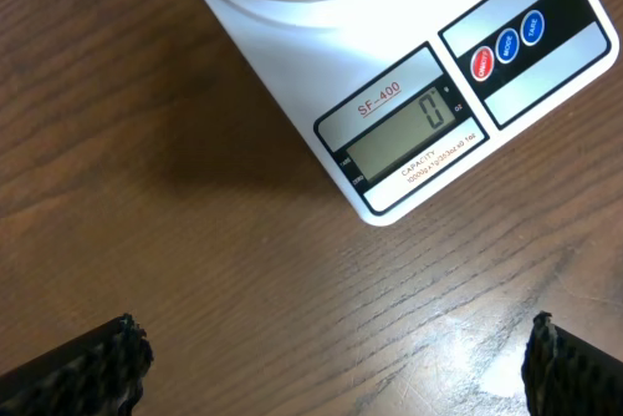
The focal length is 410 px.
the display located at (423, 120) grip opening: 19 mm
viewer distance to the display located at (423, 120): 193 mm
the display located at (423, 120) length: 52 mm
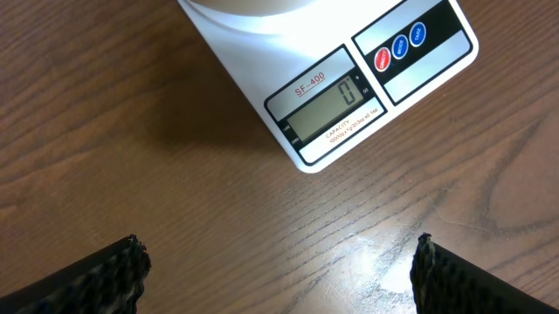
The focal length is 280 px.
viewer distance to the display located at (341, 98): 193 mm
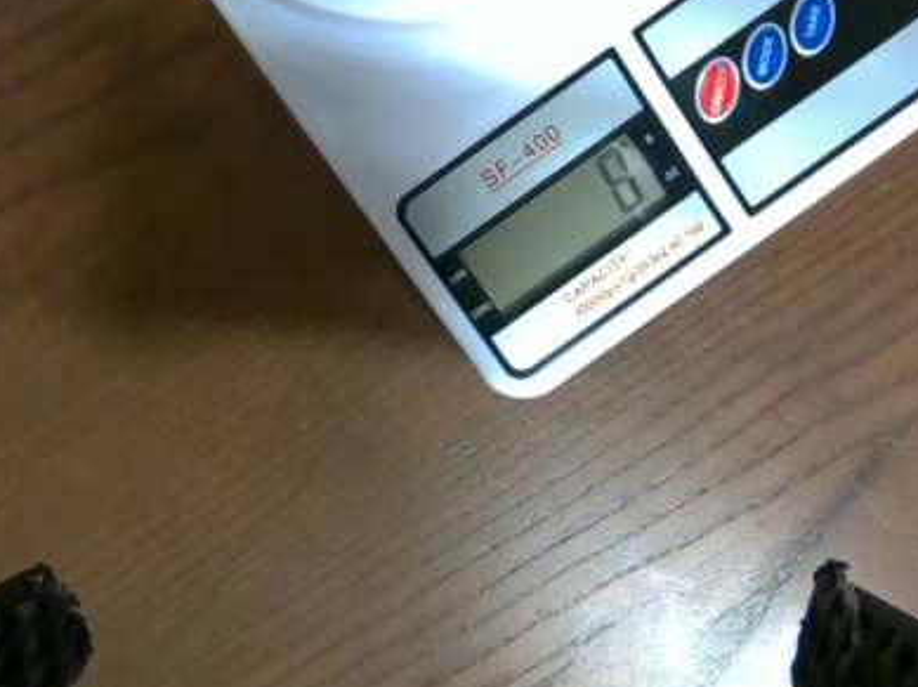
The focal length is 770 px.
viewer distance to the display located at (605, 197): 193 mm
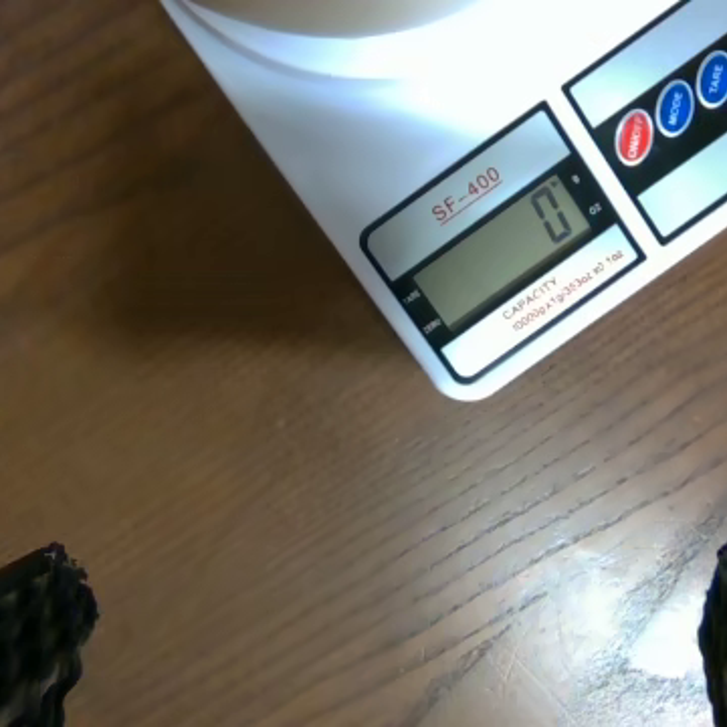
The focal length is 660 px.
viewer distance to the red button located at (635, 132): 191 mm
